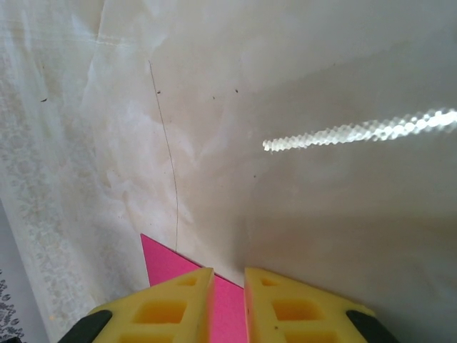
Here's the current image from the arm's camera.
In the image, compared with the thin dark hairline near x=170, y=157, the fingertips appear lower.
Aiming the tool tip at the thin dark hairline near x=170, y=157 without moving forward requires 0.9 inches left and 1.3 inches up.
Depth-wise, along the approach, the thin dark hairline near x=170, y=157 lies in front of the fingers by 1.2 inches.
